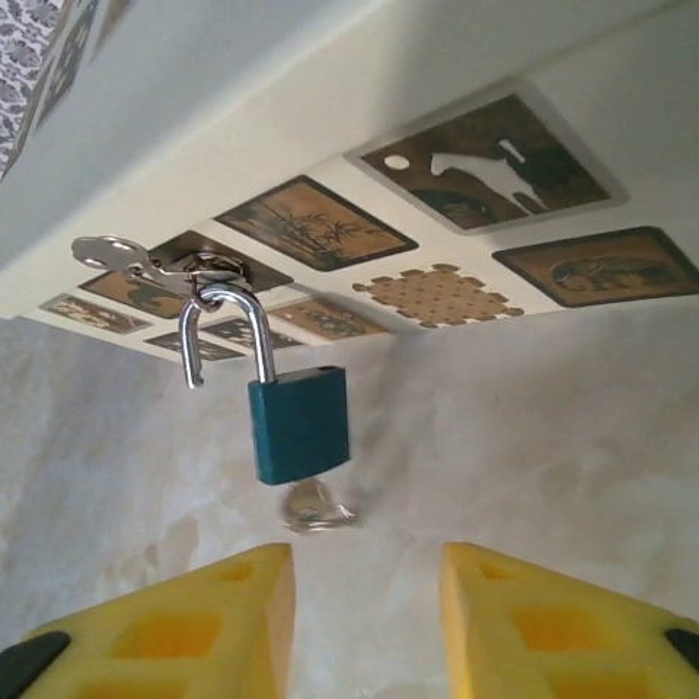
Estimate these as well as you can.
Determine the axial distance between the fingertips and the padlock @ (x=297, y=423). approx. 43 mm
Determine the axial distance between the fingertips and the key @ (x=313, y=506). approx. 52 mm
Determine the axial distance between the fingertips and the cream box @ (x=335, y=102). approx. 7 mm
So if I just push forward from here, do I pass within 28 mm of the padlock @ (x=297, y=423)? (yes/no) yes
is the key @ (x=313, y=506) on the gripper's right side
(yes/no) no
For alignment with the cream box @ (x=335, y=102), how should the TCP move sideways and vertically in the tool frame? 4 mm left, 70 mm up
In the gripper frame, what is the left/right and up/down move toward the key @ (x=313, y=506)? 14 mm left, 30 mm down
